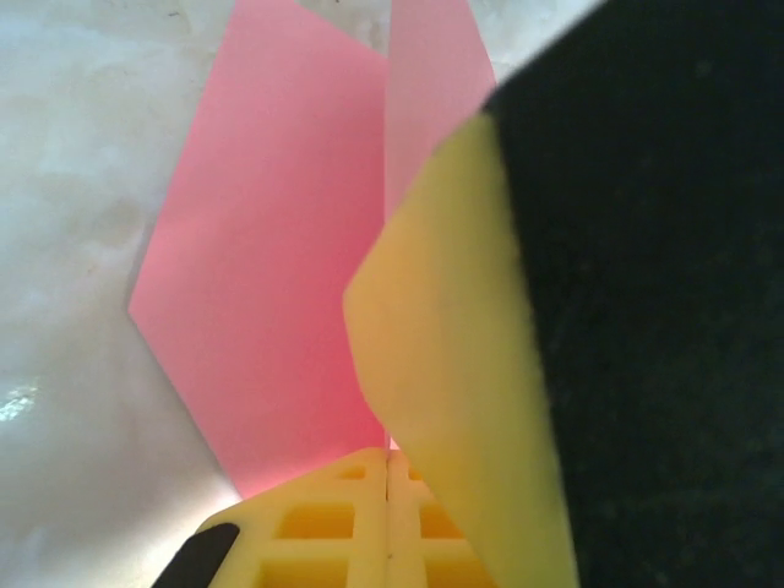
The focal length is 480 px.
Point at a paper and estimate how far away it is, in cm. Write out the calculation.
Position in the image: (271, 219)
Endpoints: (228, 474), (351, 39)
Size in pixels = sqrt((351 - 228)^2 + (474 - 39)^2) = 452 px
Real size ≈ 13.3 cm
Distance from the camera = focal length * real size / size in pixels = 480 * 13.3 / 452 = 14.1 cm
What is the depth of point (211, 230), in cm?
12.6
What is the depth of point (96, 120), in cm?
11.5
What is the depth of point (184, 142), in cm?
12.4
